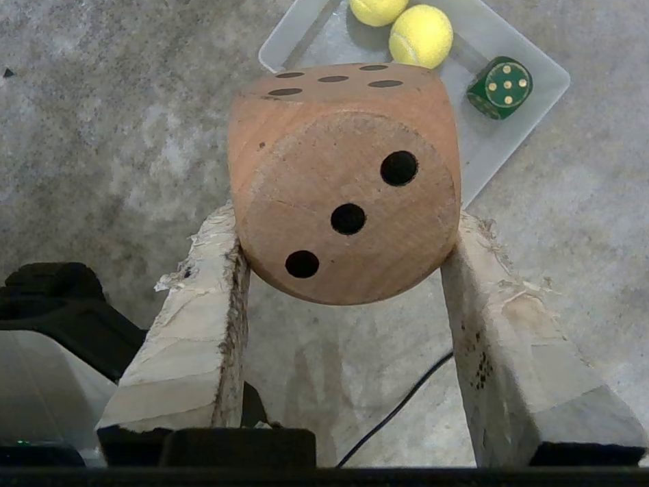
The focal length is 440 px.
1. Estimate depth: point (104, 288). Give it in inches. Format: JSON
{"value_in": 22}
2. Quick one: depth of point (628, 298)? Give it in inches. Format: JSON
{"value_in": 22}
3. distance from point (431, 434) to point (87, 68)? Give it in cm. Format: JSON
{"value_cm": 64}
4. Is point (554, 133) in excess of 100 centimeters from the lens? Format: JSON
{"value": false}
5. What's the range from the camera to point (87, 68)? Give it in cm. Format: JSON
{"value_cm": 52}
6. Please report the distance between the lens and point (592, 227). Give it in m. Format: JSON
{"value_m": 0.54}
